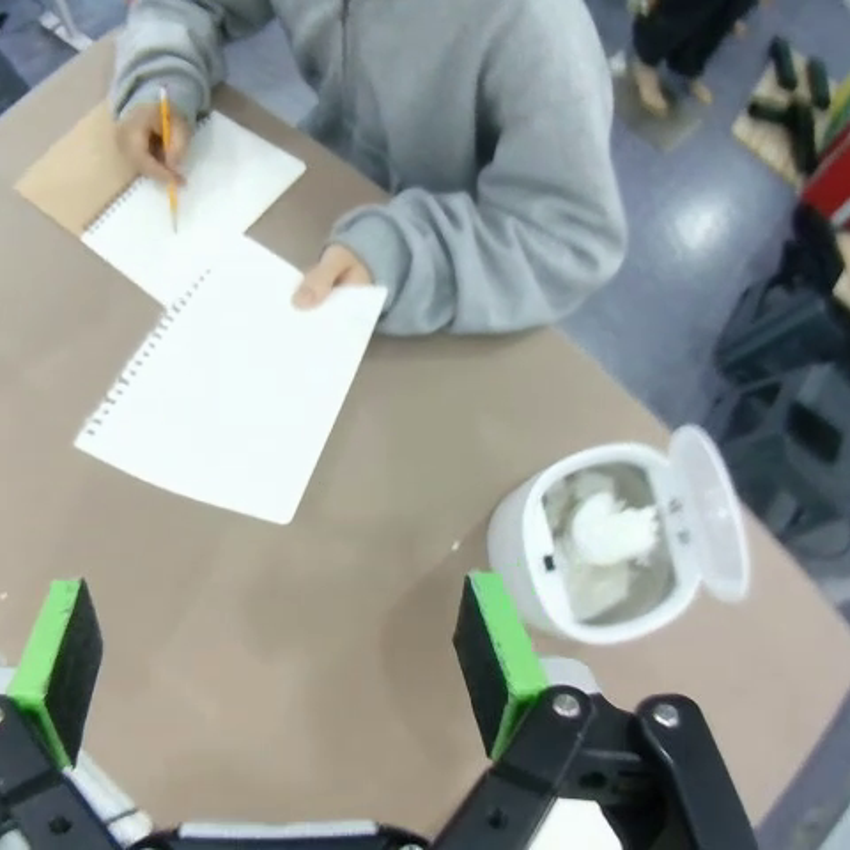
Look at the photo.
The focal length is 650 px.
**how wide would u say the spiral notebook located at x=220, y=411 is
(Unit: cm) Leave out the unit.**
13.4

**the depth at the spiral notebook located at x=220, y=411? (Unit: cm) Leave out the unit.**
39.2

